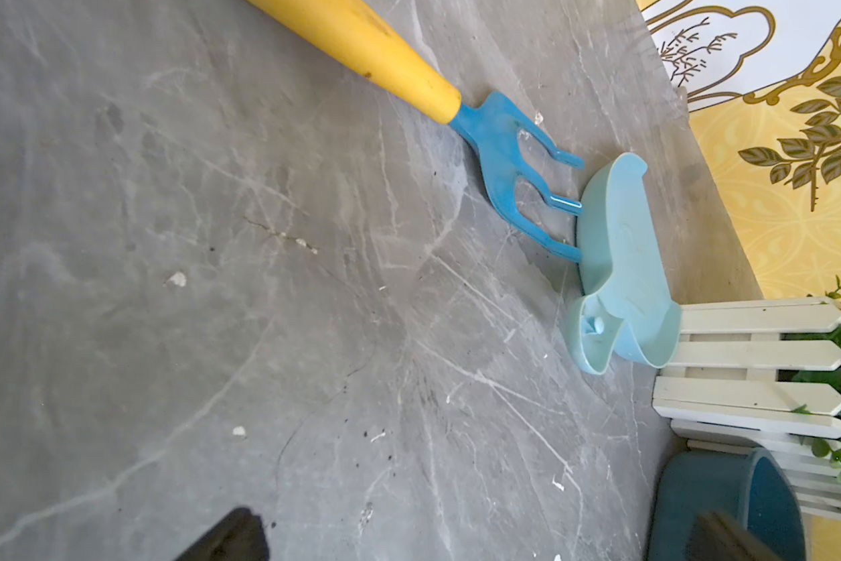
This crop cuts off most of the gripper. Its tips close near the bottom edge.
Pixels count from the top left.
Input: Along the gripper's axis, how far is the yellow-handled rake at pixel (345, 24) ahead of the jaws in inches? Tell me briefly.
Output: Approx. 5.1 inches.
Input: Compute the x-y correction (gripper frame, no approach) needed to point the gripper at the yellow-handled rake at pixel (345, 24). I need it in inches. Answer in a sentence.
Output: Go 1.9 inches to the left and 3.6 inches up.
